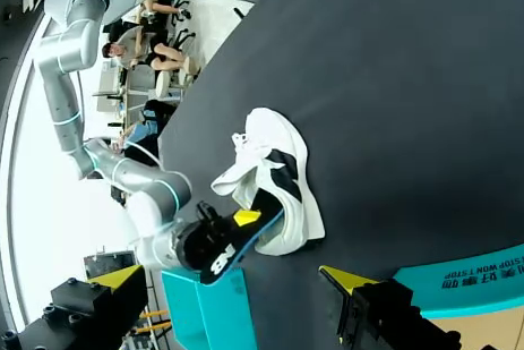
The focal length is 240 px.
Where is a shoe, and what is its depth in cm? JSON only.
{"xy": [271, 163], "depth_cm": 40.0}
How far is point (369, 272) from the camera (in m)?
0.313
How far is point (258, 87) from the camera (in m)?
0.530
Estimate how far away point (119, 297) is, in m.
0.073
